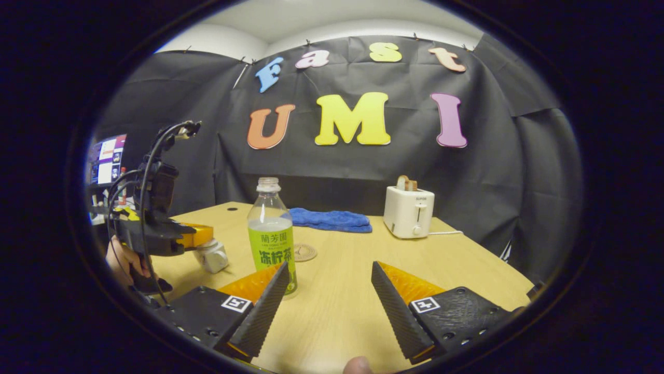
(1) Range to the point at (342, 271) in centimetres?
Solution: 30.8
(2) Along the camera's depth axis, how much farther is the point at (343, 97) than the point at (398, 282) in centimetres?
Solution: 63.8
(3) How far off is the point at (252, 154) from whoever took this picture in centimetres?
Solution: 90.7
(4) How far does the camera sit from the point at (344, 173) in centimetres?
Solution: 73.8
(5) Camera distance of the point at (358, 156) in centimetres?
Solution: 71.9
